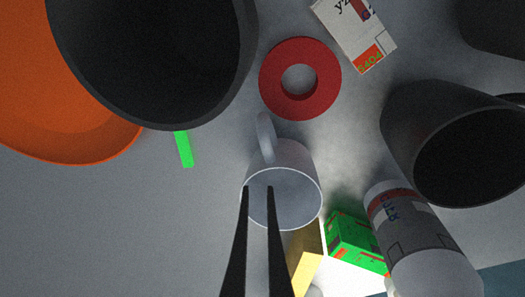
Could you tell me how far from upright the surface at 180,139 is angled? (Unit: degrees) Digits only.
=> 90
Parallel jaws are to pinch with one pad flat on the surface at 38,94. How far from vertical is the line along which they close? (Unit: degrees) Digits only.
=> 0
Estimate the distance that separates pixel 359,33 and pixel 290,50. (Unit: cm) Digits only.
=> 5
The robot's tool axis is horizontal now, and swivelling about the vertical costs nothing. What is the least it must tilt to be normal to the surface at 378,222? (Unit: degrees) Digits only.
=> 0
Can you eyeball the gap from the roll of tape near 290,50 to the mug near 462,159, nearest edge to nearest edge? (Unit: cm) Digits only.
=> 5
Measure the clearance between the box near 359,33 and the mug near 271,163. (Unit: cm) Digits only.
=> 8
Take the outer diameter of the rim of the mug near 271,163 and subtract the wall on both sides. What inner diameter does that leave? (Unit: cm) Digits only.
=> 7
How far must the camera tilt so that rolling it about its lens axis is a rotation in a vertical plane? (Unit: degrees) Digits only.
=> 60
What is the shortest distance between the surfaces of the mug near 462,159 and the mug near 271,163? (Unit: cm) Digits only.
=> 7
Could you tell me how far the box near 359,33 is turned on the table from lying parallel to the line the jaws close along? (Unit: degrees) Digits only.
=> 45
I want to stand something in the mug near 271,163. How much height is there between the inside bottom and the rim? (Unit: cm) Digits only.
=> 6
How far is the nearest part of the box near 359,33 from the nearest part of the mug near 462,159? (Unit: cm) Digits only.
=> 4
